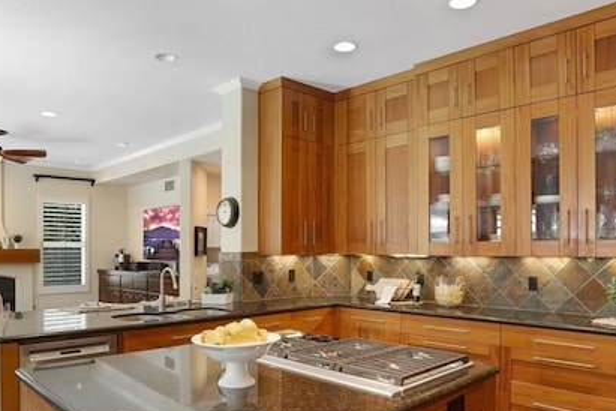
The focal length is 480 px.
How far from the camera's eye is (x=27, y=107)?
5.05 meters

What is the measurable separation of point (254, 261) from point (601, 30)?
307 cm

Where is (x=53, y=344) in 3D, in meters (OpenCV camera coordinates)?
(-1.48, 0.80, 2.68)

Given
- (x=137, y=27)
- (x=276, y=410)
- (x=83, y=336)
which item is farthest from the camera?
(x=137, y=27)

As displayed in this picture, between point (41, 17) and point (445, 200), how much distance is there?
3.17 metres

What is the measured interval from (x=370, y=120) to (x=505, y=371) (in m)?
2.44

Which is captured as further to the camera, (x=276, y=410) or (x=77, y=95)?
(x=77, y=95)

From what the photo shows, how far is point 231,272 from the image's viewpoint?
429 centimetres

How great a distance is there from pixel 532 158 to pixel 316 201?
6.15 feet

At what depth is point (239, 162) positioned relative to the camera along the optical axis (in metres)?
4.33

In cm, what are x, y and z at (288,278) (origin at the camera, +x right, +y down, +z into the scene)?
(-19, 71, 460)

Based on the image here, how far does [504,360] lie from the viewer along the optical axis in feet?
10.6

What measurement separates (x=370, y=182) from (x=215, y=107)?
1879 millimetres

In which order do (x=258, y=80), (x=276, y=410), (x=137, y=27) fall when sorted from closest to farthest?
(x=276, y=410) < (x=137, y=27) < (x=258, y=80)

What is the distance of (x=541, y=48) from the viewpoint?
350cm

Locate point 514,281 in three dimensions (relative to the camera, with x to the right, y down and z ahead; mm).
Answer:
(1636, 609, 3844)

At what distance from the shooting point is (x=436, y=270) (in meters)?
4.33

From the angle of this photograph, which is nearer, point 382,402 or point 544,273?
point 382,402

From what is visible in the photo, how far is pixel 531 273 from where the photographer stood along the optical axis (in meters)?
3.77

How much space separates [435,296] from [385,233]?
699 mm

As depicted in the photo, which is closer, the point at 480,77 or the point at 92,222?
the point at 480,77

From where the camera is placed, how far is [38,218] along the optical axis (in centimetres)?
814

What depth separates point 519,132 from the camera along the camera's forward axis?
3.59 meters
